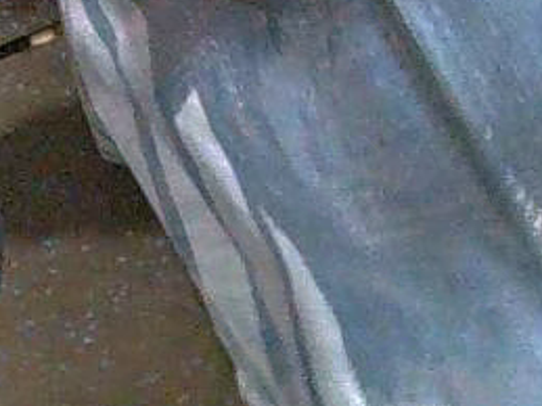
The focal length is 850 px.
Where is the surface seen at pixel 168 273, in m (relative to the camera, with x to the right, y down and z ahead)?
(-0.080, 0.055, 0.660)

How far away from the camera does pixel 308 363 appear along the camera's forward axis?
34.6cm

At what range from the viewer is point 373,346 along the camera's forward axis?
0.279m

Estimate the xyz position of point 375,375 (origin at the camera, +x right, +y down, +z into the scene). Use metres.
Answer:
(0.034, 0.057, 0.290)

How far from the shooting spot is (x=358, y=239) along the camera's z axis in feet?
0.823

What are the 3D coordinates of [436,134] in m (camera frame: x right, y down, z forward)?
(0.037, -0.016, 0.198)

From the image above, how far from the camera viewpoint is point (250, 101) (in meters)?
0.264

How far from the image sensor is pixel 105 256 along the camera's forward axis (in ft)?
2.158

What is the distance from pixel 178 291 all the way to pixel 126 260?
4.8 centimetres

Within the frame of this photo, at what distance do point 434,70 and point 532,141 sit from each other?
2.5 cm

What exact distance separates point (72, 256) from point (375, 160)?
47.3cm

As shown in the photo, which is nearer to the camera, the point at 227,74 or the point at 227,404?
the point at 227,74

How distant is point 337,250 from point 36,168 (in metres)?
0.446

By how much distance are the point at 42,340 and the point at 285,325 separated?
1.149ft

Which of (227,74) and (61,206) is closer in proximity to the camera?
(227,74)

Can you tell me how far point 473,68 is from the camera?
0.171 m

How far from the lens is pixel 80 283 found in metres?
0.656

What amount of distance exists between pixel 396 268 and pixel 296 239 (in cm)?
5.8

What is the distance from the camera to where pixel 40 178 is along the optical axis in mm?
659

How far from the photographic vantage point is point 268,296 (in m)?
0.365
